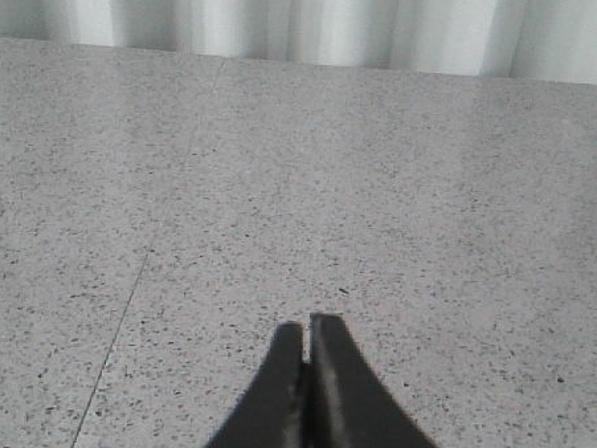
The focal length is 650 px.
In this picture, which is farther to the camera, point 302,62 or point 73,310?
point 302,62

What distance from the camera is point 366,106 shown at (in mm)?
608

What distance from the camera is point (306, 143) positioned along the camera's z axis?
1.771 ft

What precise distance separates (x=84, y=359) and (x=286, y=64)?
42.7 centimetres

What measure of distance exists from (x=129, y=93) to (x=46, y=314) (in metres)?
0.288

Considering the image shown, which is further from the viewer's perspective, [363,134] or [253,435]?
[363,134]

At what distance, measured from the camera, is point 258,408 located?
8.5cm

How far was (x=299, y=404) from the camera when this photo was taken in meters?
0.088

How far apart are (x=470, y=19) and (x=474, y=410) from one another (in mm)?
456

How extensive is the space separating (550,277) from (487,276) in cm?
4.0

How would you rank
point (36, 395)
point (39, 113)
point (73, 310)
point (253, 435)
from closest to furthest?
point (253, 435) → point (36, 395) → point (73, 310) → point (39, 113)

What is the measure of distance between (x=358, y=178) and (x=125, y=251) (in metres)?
0.186

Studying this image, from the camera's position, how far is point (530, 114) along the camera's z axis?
616 millimetres

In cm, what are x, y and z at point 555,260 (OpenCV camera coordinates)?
(16.9, 2.4, 43.3)

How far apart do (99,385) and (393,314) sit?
0.164m

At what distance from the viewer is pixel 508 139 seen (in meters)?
0.572

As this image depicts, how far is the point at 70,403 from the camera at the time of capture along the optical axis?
0.317 metres

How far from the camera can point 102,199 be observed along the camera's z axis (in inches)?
17.88

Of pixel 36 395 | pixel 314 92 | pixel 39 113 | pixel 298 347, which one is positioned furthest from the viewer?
pixel 314 92

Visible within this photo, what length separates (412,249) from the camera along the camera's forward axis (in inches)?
17.00

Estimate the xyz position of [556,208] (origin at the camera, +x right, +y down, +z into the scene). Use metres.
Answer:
(0.191, -0.012, 0.485)

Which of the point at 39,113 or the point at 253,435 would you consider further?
the point at 39,113

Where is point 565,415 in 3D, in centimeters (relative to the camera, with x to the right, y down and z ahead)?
(13.3, 9.5, 33.2)
